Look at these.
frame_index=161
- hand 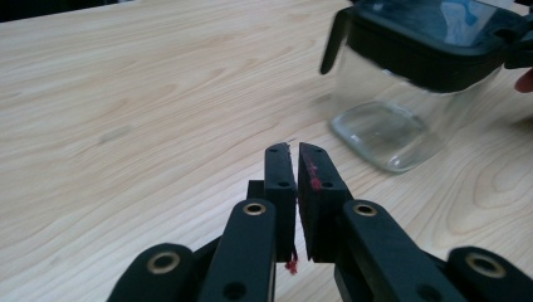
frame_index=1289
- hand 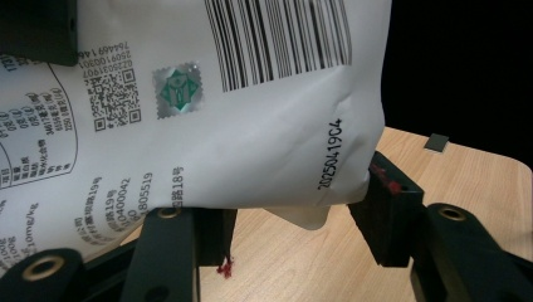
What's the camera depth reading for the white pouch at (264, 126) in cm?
7 cm
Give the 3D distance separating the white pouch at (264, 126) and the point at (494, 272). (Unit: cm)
5 cm
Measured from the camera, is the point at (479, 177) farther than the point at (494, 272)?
Yes
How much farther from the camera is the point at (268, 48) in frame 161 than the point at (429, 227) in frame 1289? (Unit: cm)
23 cm
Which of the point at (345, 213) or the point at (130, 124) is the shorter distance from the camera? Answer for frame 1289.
The point at (130, 124)
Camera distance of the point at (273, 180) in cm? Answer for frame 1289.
7 cm
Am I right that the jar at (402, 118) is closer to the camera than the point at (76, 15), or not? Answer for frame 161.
Yes
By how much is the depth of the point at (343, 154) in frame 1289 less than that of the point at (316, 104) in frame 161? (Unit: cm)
16 cm
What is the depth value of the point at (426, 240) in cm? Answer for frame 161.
15 cm
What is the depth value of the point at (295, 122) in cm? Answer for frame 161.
21 cm
